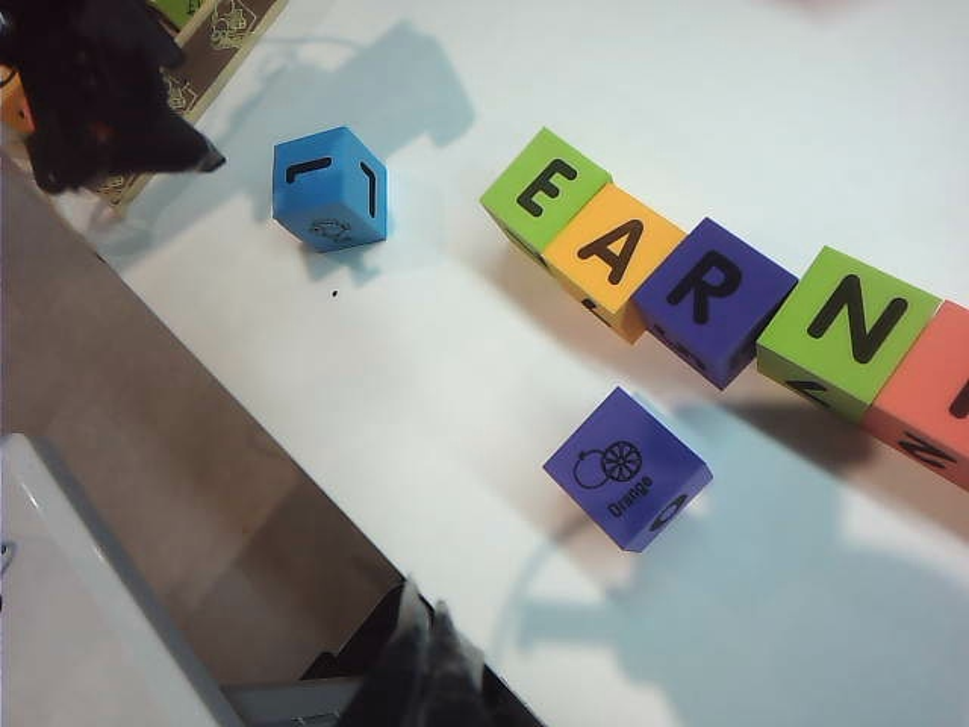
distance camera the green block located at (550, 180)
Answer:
Approx. 0.357 meters
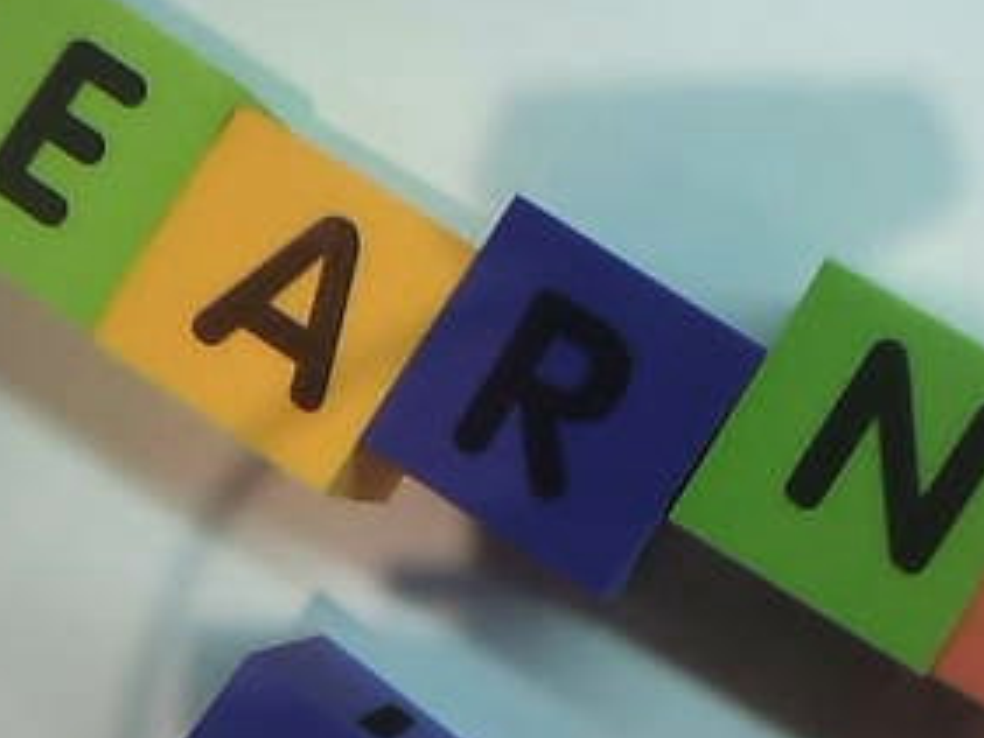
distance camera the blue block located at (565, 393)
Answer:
Approx. 0.274 meters
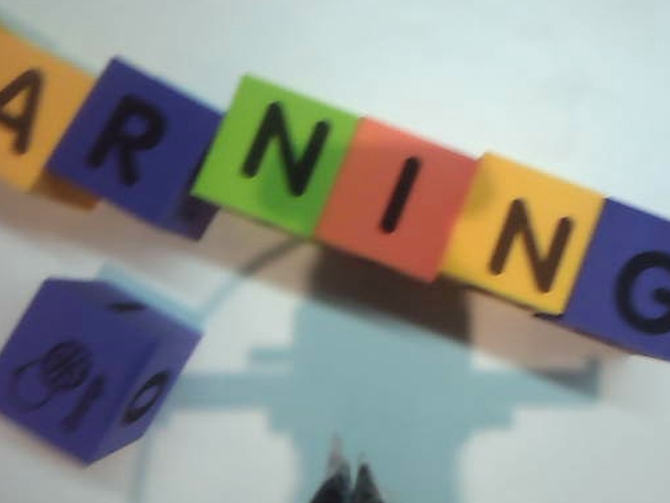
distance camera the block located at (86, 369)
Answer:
Approx. 0.232 meters
